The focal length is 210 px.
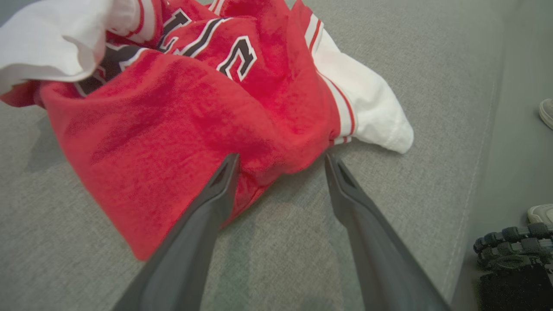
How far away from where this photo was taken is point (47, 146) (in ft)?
0.433

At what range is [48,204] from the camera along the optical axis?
11.1 cm

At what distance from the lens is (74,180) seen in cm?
12.0

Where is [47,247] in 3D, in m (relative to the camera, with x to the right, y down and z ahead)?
(-0.114, 0.049, 0.099)

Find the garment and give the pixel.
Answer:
[173, 112]

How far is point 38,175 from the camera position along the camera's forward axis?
0.395 ft

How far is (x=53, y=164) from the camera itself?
125 millimetres

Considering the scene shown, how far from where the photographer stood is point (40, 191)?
0.378 ft

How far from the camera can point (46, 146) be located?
13.2 cm

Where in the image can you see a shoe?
[547,112]

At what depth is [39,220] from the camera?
0.348 feet
